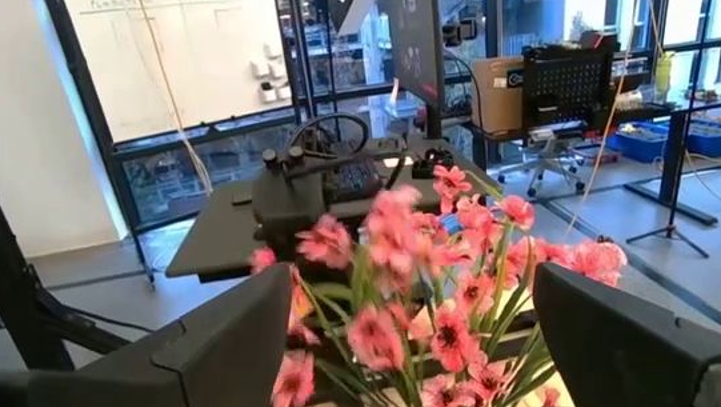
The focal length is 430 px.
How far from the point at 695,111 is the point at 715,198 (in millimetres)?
935

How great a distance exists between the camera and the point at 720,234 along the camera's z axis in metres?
2.445

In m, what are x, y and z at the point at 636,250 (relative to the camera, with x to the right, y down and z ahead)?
(1.592, 0.269, 2.421)

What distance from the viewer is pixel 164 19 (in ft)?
8.491

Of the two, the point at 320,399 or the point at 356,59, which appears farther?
the point at 356,59

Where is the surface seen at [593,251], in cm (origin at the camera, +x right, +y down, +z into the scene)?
(13.1, 2.7, 23.6)

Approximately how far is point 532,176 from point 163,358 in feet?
12.384

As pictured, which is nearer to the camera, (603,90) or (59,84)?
(603,90)

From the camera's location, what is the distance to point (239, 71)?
284.2 cm

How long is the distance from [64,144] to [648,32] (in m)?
4.587

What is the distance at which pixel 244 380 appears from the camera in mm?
79

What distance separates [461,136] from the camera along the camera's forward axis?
2.818 metres

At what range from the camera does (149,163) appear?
294.3cm

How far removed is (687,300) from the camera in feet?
6.471

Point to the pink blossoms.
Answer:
(443, 294)

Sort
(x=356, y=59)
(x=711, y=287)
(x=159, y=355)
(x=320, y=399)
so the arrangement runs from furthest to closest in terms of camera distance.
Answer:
1. (x=356, y=59)
2. (x=711, y=287)
3. (x=320, y=399)
4. (x=159, y=355)

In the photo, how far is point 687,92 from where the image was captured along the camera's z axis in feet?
8.317

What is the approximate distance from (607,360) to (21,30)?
357.6cm
